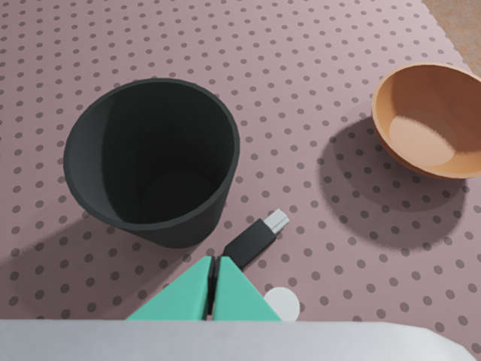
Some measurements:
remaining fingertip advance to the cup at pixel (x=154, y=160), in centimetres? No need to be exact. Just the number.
12
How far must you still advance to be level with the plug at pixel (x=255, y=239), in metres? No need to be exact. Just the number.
0.10
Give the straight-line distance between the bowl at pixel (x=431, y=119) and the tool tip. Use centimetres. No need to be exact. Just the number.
24
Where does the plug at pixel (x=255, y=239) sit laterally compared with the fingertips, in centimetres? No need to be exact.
right: 2
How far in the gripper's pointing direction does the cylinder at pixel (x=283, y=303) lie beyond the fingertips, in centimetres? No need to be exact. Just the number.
6
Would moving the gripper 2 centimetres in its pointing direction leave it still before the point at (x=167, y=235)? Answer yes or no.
yes
